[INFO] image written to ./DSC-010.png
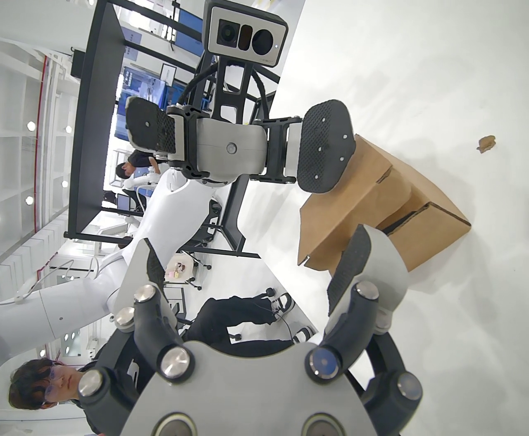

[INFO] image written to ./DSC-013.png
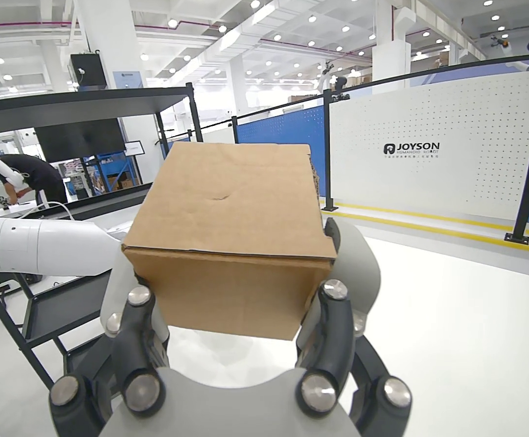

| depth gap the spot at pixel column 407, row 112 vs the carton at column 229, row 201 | 60.3 inches |
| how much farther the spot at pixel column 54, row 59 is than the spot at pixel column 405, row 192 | 53.3 inches |
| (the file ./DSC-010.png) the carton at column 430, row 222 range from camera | 5.2 inches |
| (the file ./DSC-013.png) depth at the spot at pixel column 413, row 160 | 70.5 inches |
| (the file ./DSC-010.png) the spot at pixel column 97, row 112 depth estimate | 24.9 inches |
